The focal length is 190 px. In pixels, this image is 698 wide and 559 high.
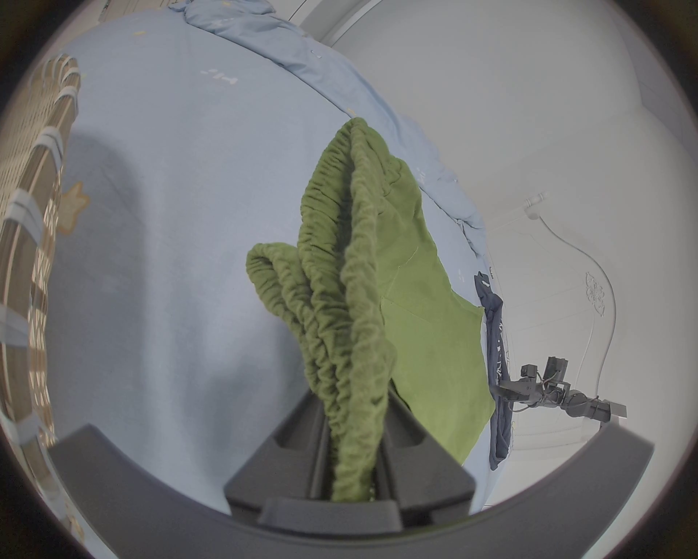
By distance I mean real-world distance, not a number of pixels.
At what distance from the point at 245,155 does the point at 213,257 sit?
0.320 ft

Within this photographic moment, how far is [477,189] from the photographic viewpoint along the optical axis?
133.7 centimetres

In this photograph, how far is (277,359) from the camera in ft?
0.34

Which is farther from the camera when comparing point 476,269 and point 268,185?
point 476,269

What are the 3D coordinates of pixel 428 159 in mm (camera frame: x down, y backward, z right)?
(-343, -459, 228)

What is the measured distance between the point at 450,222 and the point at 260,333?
2.252ft

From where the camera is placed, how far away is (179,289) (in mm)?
78

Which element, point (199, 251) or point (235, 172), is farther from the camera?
point (235, 172)

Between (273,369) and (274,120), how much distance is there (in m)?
0.25

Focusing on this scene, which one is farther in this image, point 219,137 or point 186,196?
point 219,137

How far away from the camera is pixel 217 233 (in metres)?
0.10

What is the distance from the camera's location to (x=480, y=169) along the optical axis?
1.21 m

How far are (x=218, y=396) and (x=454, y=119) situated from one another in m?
1.69

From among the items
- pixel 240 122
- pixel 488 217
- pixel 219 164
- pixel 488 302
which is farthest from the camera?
pixel 488 217

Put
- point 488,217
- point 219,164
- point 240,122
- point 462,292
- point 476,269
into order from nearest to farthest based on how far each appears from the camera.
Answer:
1. point 219,164
2. point 240,122
3. point 462,292
4. point 476,269
5. point 488,217

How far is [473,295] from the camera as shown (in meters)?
0.50

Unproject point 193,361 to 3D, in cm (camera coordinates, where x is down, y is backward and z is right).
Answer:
(4.1, -7.3, -7.8)

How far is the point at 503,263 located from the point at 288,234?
1.27 m

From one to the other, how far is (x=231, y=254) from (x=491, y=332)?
2.244 feet

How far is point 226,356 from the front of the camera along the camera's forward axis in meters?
0.09

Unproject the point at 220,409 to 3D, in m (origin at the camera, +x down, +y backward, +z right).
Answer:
(0.067, -0.073, -0.066)

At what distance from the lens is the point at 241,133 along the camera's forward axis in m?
0.13

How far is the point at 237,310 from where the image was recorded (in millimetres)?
97
